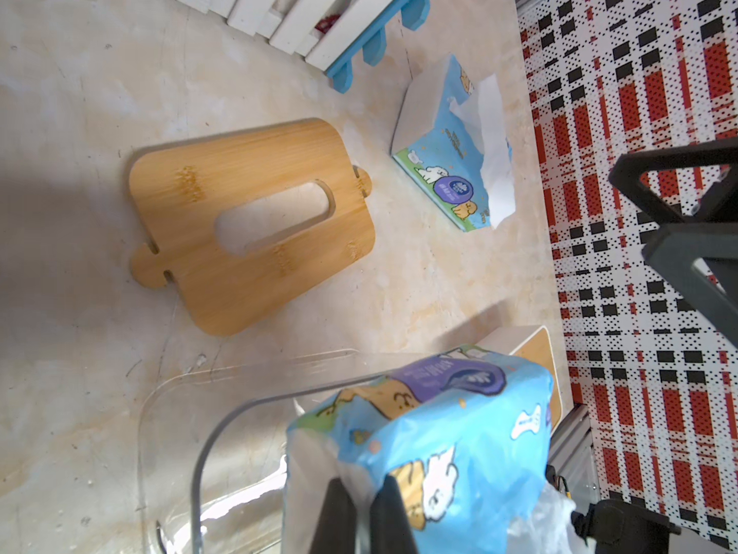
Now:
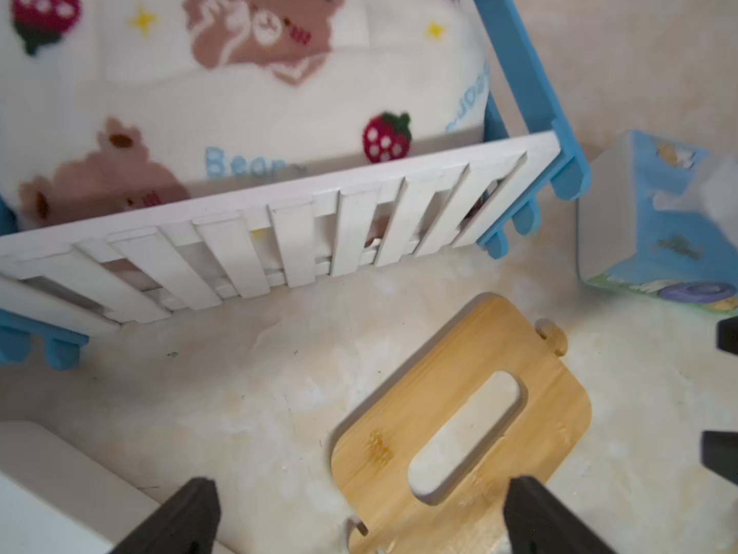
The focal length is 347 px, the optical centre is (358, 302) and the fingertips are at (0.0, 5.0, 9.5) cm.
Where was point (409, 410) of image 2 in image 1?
[231, 167]
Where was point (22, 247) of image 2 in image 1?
out of view
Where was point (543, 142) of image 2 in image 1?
out of view
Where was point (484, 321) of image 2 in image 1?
[316, 136]
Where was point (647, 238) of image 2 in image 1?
[440, 123]
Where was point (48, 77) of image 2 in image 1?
out of view
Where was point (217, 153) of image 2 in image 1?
out of view
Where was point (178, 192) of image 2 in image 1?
out of view
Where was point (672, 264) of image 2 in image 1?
[448, 153]
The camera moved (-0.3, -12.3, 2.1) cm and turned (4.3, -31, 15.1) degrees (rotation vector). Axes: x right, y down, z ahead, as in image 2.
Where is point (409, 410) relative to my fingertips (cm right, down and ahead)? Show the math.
Same point in image 1: (231, 167)
Lens distortion: small, but non-square pixels can throw off triangulation
Depth ≈ 23.1 cm
Right of the camera ≈ 3.4 cm
Down from the camera ≈ 6.7 cm
Offset = (right, down, depth) - fingertips = (3.4, 6.7, 23.1) - (0.0, 5.0, 9.5) = (3.4, 1.7, 13.6) cm
Would closing now pinch that exact spot? no
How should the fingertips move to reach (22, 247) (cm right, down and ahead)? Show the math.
Same point in image 1: out of view, so can't triangulate
Depth ≈ 12.9 cm
Right of the camera = (x - centre x) × depth / focal length = (22 - 358) × 12.9 / 347 = -12.5 cm
Down from the camera = (y - centre y) × depth / focal length = (247 - 302) × 12.9 / 347 = -2.0 cm
Offset = (right, down, depth) - fingertips = (-12.5, -2.0, 12.9) - (0.0, 5.0, 9.5) = (-12.5, -7.0, 3.4) cm
Would closing now pinch that exact spot? no
